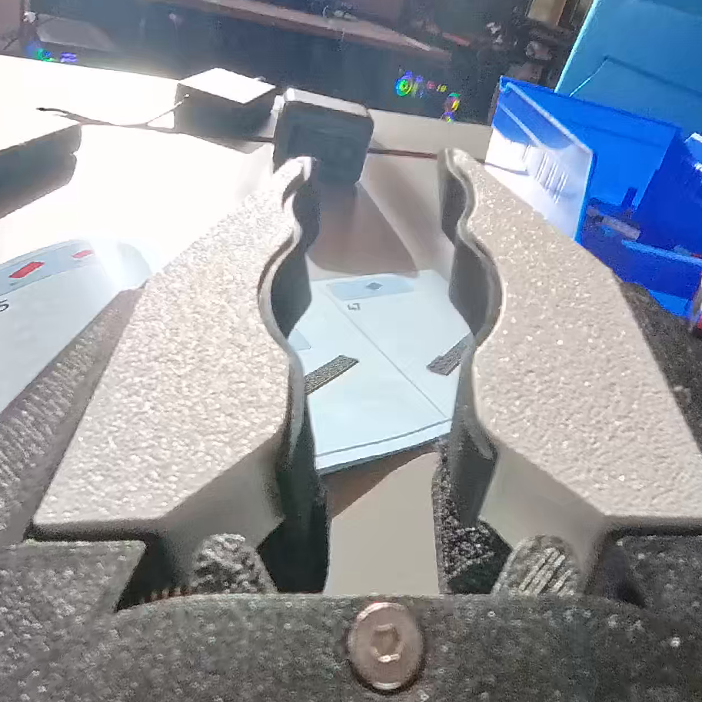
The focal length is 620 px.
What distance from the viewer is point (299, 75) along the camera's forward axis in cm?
275.6

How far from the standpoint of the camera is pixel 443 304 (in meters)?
0.374

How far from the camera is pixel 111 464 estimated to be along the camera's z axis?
74 millimetres

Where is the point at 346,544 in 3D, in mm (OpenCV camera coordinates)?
(0, 60, 221)

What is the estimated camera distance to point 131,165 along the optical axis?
428mm

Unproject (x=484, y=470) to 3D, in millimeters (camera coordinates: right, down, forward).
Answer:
(16, 13, 75)

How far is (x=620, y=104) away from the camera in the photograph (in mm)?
766

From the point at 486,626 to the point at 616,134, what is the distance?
2.245 feet

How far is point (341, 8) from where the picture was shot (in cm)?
266.9

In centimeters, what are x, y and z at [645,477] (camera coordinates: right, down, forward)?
(3.2, 1.3, 7.0)

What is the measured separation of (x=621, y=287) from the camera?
0.092 meters

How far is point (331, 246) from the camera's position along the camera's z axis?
40.3 centimetres

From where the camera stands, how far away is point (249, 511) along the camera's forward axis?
75mm
